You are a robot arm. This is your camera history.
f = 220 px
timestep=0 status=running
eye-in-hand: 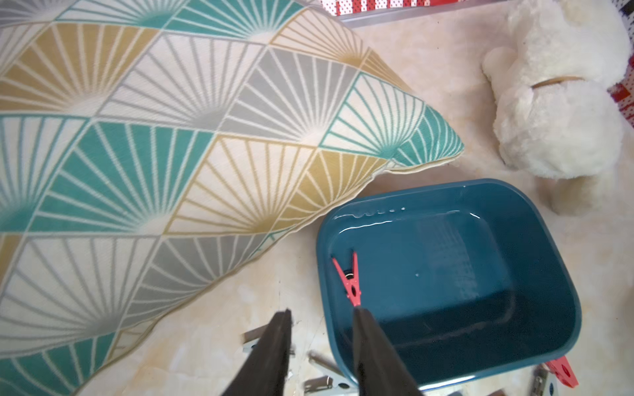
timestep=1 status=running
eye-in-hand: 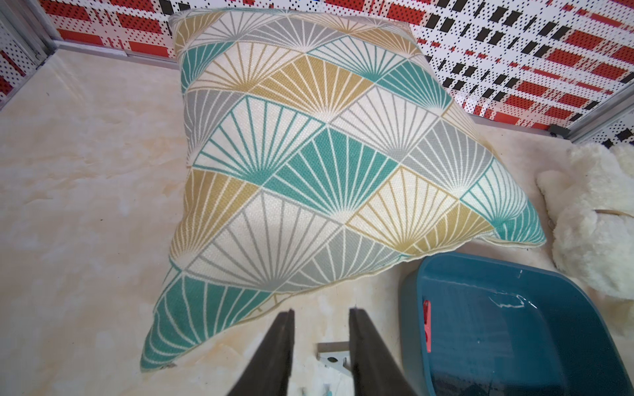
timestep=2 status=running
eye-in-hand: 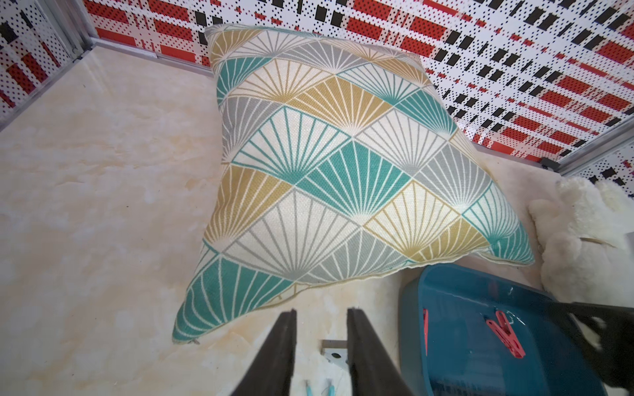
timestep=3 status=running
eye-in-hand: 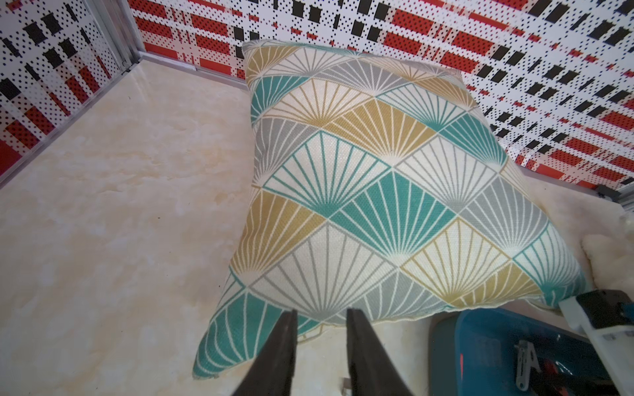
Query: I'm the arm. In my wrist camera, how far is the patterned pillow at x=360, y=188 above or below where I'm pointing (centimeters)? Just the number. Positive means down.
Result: -0.7
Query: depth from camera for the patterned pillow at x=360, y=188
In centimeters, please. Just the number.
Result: 19.1
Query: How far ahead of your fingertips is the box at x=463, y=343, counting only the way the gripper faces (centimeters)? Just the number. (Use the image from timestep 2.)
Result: 12.9
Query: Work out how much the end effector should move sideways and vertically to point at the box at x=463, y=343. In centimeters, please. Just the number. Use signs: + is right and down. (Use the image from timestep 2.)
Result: (20.2, 22.6)
